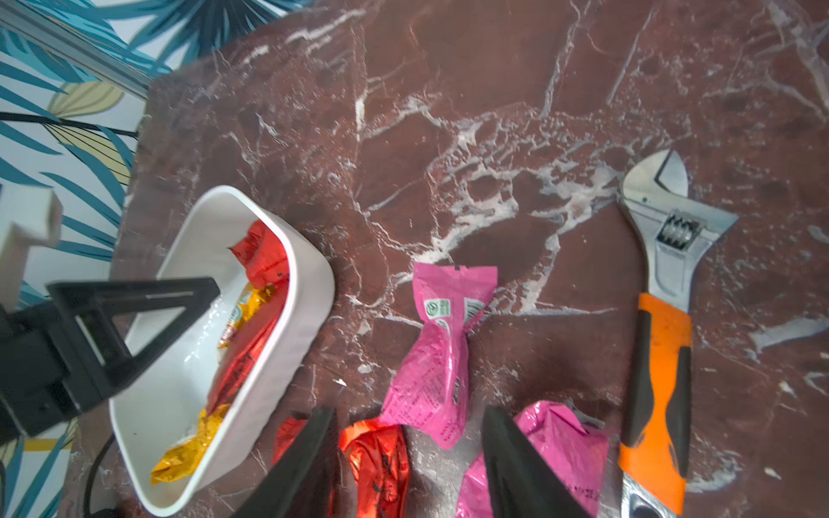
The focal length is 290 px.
**Question:** Depth to the whole wrench seen at (659, 359), please.
**Answer:** 15.9 cm

**Question:** Depth to the box seen at (313, 287), please.
**Answer:** 23.3 cm

**Question:** Is the box seen at (313, 287) left or right of the gripper, and by how much?
**Answer:** 7.6 cm to the left

**Question:** How much do the fingers need to go left or right to get in line with the whole wrench seen at (659, 359)?
**Answer:** 13.7 cm to the right

